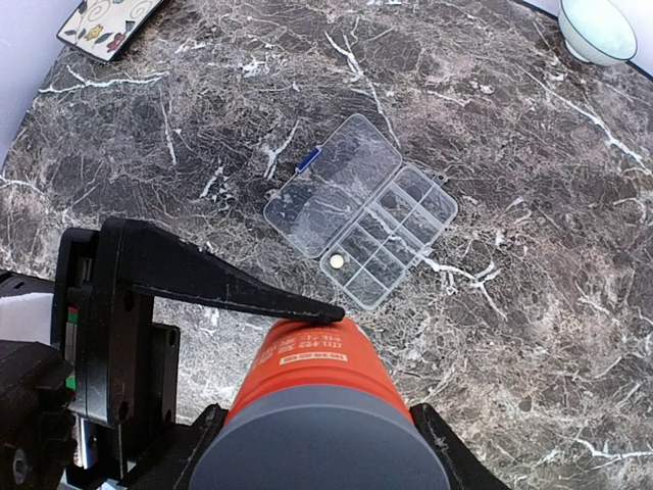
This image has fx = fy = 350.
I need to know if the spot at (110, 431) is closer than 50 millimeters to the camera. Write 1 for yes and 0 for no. 0
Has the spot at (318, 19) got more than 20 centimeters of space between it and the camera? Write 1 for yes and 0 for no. 1
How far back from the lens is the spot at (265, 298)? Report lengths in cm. 11.2 centimeters
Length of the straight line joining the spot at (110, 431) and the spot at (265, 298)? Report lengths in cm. 8.1 centimeters
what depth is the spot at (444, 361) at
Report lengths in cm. 29.9 centimeters
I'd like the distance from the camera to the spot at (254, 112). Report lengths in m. 0.354 meters
